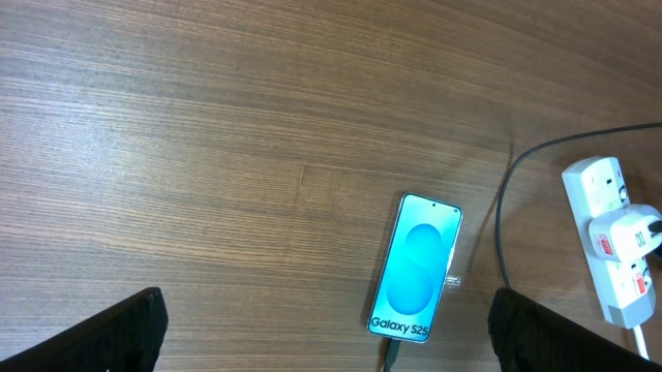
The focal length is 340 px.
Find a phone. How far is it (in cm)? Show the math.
Position in the image: (426, 228)
Edge pixels: (396, 338), (434, 201)
Span in pixels = sqrt((434 - 396)**2 + (338 - 201)**2) = 142 px
Actual span ~ 14.5 cm
Distance = focal length * actual span / span in pixels = 340 * 14.5 / 142 = 34.7 cm
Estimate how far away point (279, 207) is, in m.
0.315
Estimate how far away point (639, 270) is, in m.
0.392
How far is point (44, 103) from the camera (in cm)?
26.8
